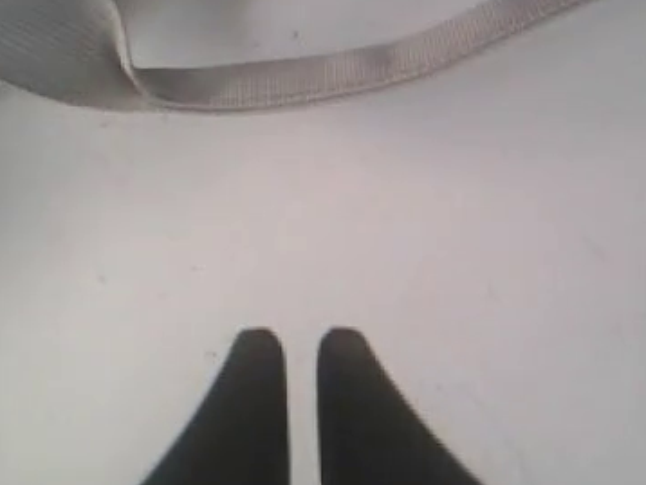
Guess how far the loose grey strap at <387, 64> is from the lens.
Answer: 230 mm.
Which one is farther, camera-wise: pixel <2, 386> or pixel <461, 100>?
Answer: Looks like pixel <2, 386>.
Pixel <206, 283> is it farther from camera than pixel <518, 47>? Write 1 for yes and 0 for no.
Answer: 1
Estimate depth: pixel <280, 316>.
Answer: The depth is 265 mm.
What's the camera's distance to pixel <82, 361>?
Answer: It's 286 mm away.
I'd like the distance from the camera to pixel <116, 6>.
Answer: Close to 208 mm.
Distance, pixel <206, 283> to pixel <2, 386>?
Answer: roughly 84 mm
